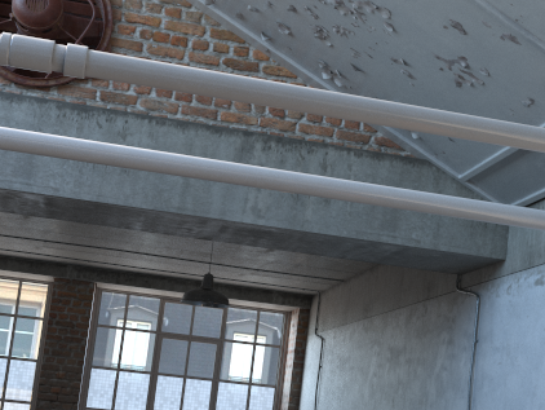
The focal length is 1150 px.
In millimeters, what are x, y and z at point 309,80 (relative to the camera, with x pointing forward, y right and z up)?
(8494, 276, 910)

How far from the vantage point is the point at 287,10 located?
7.67 m

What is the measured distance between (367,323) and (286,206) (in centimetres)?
479

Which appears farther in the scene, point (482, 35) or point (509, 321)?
point (509, 321)

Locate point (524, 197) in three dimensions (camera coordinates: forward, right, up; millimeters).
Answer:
(8089, 1807, 58)

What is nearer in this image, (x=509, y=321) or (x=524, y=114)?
(x=524, y=114)

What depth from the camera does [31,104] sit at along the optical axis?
320 inches

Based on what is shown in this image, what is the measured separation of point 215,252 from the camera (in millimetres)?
13370

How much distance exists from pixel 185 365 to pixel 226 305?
5.68 meters

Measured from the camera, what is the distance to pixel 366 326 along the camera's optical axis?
42.1 ft

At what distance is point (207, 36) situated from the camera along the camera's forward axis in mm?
8517

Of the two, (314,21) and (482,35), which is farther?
(314,21)

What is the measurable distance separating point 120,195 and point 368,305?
5.33 metres

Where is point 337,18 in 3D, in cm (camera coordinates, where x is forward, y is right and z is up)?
(730, 42, 117)

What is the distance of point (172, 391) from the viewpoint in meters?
17.0

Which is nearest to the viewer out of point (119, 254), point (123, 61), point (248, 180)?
point (123, 61)

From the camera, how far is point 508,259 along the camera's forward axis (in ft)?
27.6

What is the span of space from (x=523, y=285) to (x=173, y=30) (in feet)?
10.3

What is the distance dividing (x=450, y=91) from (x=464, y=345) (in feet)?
8.90

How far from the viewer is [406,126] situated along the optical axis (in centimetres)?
381

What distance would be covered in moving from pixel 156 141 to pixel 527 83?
2.85 metres

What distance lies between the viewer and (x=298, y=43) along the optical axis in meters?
8.05

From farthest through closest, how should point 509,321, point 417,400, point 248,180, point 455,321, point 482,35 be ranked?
point 417,400 > point 455,321 > point 509,321 > point 482,35 > point 248,180
